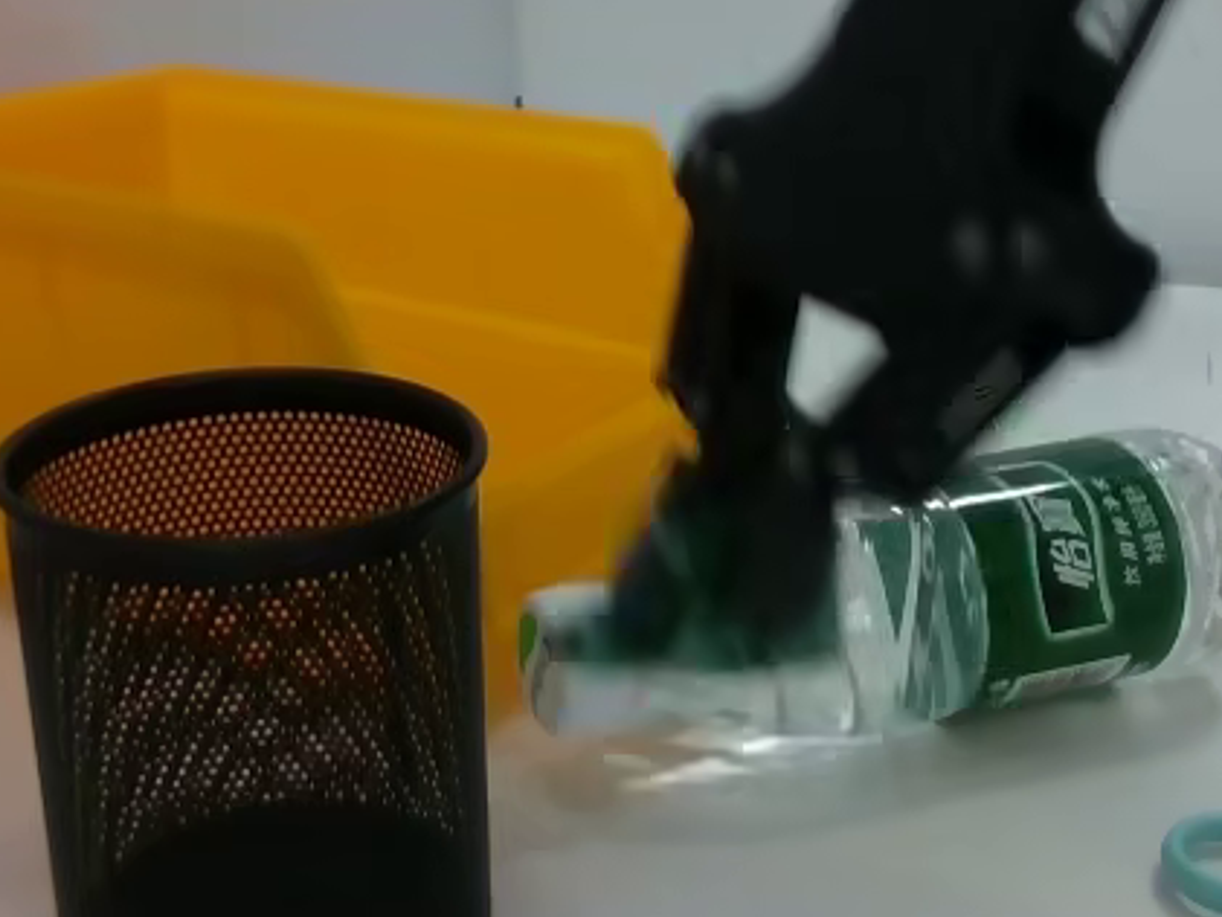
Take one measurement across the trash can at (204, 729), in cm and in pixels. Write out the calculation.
Actual size ≈ 7.6 cm
Opposite edges: (36, 732), (483, 726)
Apparent size = √((483 - 36)² + (732 - 726)²) = 447 px
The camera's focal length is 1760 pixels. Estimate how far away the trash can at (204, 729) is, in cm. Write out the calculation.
Distance = focal length × actual size / apparent size = 1760 × 7.6 / 447 = 29.9 cm
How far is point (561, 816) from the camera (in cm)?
38.7
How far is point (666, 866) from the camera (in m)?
0.371
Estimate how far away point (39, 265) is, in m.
0.427
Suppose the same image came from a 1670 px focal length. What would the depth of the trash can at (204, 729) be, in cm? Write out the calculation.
Distance = focal length × actual size / apparent size = 1670 × 7.6 / 447 = 28.4 cm
